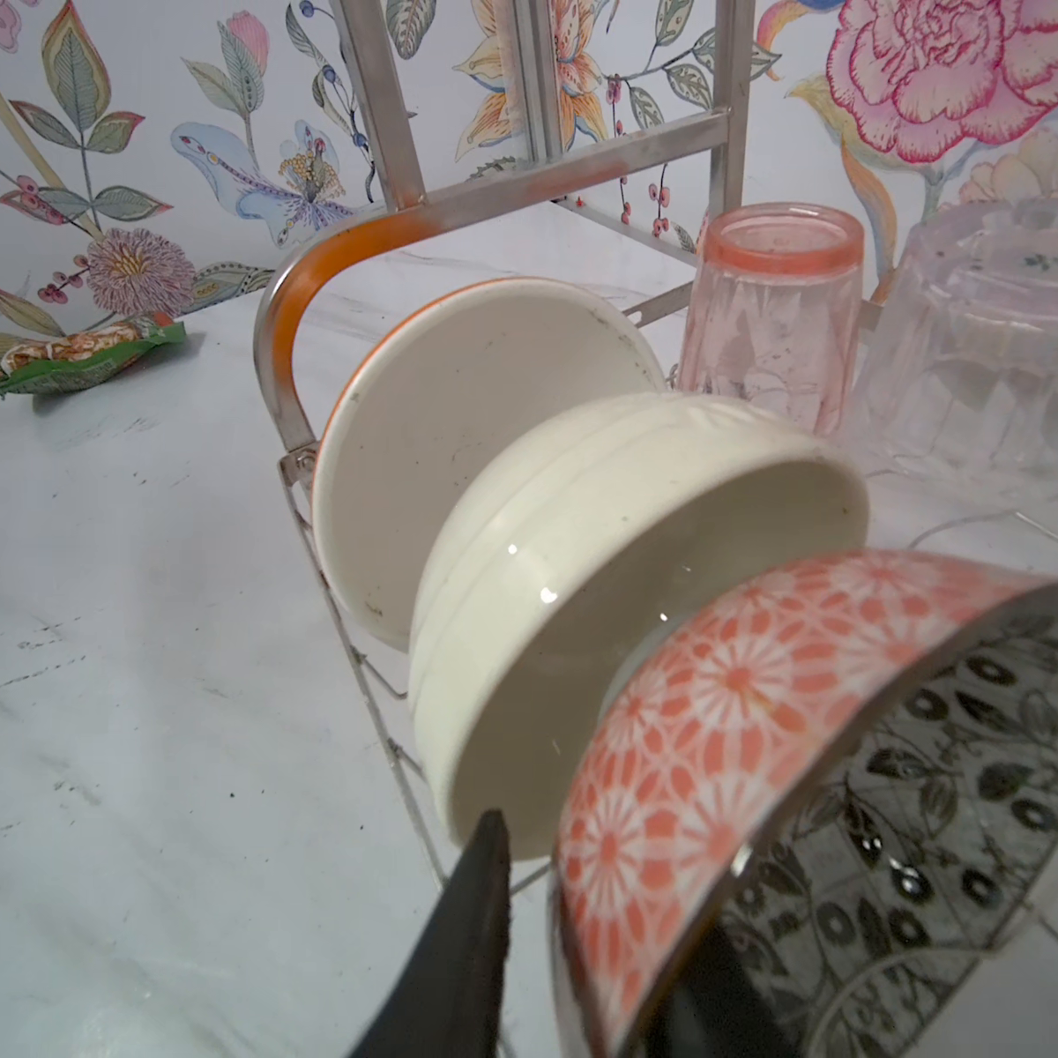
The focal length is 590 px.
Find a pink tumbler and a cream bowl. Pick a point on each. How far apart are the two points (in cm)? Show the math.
Pink tumbler: pixel (778, 288), depth ≈ 20.4 cm
Cream bowl: pixel (650, 497), depth ≈ 9.6 cm
Gap in the image plane ≈ 9.1 cm
Depth gap = 20.4 − 9.6 = 10.8 cm
Total distance = √(gap in the image plane² + depth gap²) = √(9.1² + 10.8²) = 14.1 cm
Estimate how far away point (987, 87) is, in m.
0.33
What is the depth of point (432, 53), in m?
0.62
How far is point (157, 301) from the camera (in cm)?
60.2
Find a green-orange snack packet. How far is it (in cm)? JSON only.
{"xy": [62, 365], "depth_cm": 45.9}
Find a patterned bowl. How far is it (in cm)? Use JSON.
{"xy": [844, 755], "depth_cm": 6.2}
